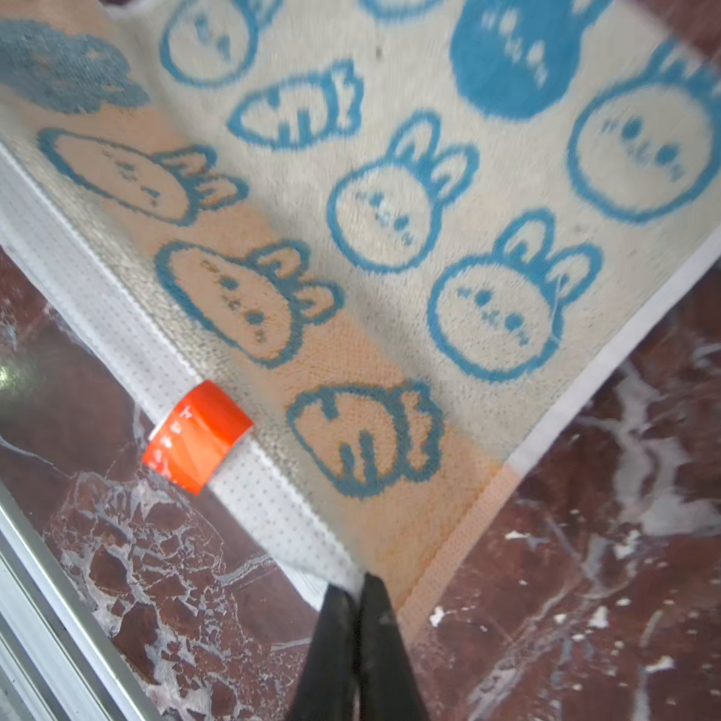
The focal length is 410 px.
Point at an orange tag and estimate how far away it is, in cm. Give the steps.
Pixel: (203, 426)
Edge pixels: (168, 415), (223, 458)
Apparent span = √((223 − 168)² + (458 − 415)²) = 70 px
Actual span ≈ 1.6 cm
Distance = focal length × actual span ÷ apparent span = 410 × 1.6 ÷ 70 = 9.4 cm
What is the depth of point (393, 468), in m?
0.125
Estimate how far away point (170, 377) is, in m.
0.100
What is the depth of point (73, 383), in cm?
21.7
